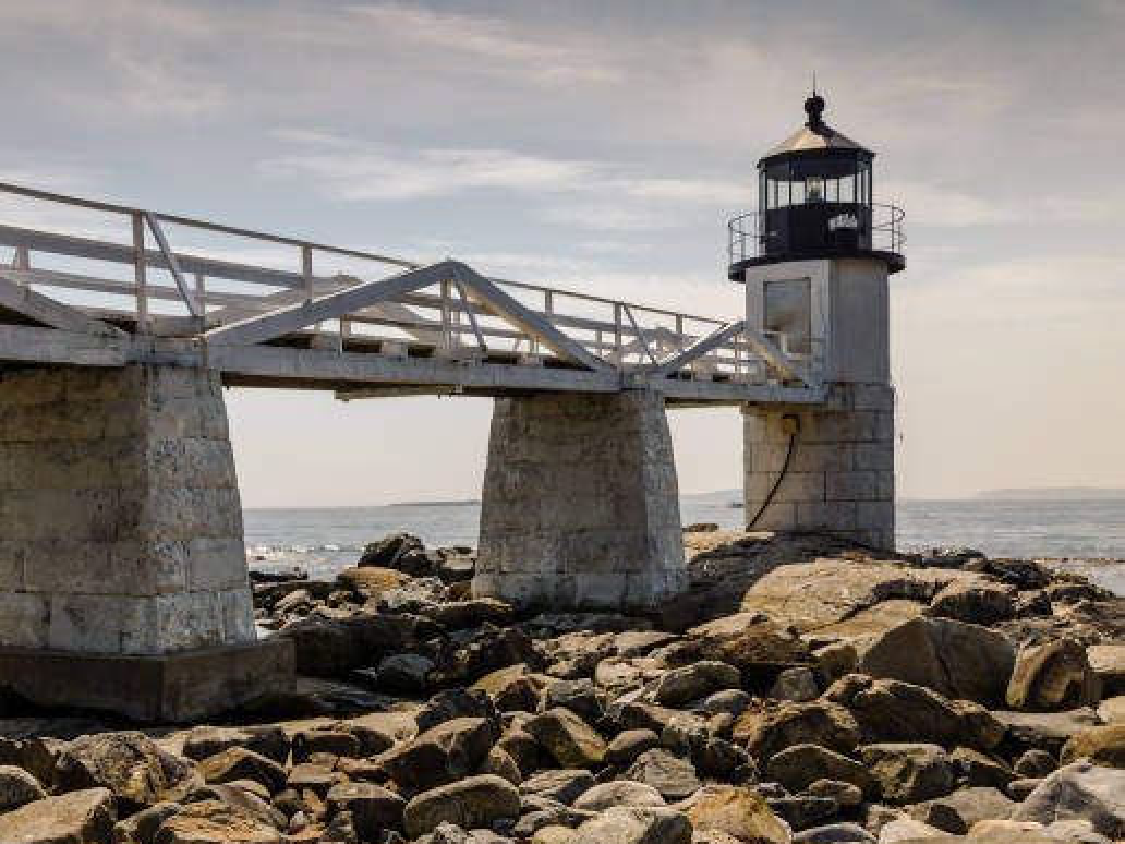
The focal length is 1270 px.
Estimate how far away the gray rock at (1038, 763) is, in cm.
921.9
